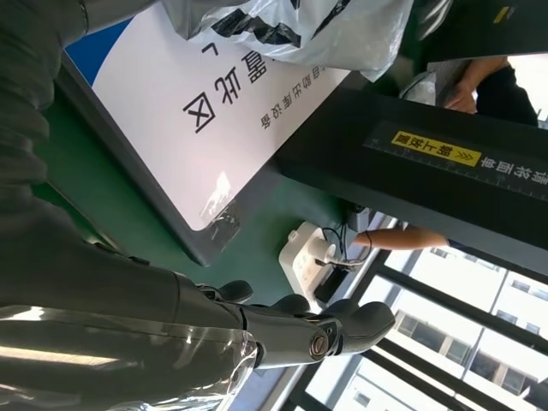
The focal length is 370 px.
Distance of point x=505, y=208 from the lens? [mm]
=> 327 millimeters
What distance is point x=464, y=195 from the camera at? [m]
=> 0.347 meters
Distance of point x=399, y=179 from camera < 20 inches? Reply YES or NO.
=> YES
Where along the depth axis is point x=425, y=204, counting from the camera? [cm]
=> 35.4 centimeters
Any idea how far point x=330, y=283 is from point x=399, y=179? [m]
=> 0.355 meters
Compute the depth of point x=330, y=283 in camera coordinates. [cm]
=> 68.8 centimeters
